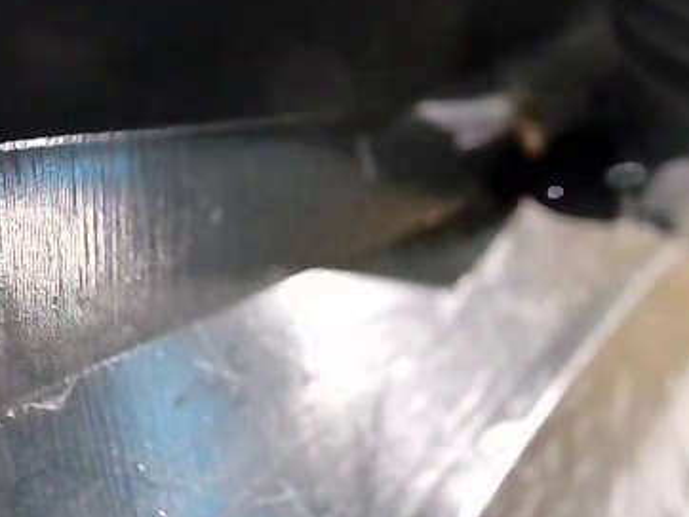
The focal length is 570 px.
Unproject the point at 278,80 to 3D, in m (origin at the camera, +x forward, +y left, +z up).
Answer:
(0.085, 0.010, 0.027)

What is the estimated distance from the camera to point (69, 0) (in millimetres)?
65

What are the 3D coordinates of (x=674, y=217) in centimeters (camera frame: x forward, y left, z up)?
(9.4, -5.1, 0.6)

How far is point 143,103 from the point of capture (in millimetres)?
78

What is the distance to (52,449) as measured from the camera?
0.255 feet

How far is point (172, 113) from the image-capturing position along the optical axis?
81mm

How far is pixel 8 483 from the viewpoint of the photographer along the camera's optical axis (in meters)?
0.074

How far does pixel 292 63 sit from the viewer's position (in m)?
0.084

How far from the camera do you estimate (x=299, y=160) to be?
0.322 feet

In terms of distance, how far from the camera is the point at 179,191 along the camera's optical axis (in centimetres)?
8.6

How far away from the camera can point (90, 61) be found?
7.1 cm
